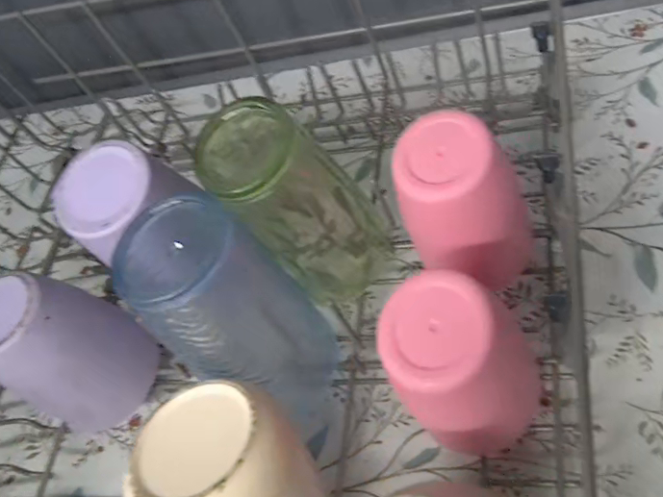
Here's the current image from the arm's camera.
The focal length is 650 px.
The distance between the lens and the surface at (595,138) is 0.50 metres.
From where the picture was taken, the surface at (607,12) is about 0.55 metres away.
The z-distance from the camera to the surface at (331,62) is 0.66 metres.
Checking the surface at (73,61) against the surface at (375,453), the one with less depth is the surface at (375,453).
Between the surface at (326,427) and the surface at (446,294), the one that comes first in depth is the surface at (446,294).
